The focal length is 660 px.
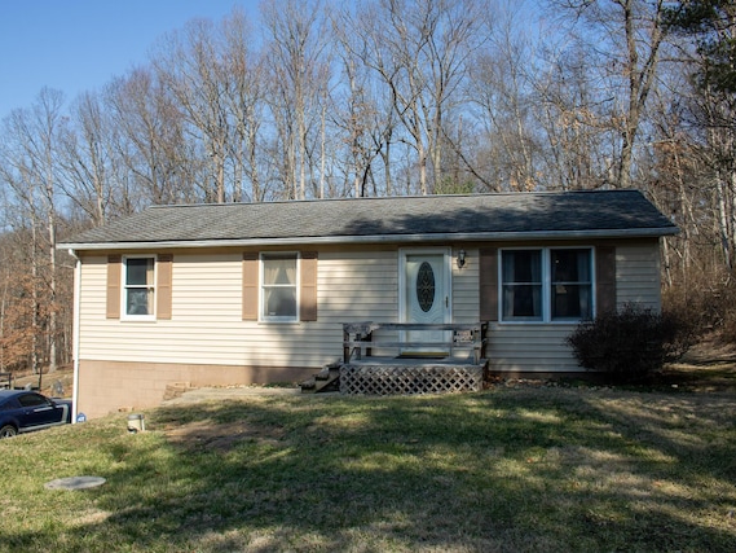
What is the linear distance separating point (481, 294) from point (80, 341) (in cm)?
860

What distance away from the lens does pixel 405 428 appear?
783 centimetres

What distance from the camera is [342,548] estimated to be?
446 centimetres

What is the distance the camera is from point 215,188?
32546 mm

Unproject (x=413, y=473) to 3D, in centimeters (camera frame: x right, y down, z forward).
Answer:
(41, 180, 610)

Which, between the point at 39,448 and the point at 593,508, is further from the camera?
the point at 39,448

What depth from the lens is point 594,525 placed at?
4.75m

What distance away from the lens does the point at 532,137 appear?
98.6ft

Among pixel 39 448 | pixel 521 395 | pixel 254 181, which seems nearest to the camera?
pixel 39 448

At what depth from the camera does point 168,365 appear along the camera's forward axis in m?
13.8

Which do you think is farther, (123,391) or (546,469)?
(123,391)

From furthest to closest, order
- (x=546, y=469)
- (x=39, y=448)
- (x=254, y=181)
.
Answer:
(x=254, y=181)
(x=39, y=448)
(x=546, y=469)

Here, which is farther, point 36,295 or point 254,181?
point 36,295

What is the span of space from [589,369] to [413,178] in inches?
859

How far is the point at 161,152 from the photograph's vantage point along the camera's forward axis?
3354 cm

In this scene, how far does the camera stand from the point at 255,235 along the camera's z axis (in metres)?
13.2

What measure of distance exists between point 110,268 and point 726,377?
12392 mm

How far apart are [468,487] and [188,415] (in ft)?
17.3

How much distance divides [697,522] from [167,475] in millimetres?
4621

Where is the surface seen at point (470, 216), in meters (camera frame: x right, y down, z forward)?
(2.07, -1.21, 13.48)

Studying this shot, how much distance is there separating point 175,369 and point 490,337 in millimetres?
6479

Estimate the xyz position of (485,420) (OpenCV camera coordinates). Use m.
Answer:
(1.43, 1.75, 8.10)

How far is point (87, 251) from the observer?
1422cm
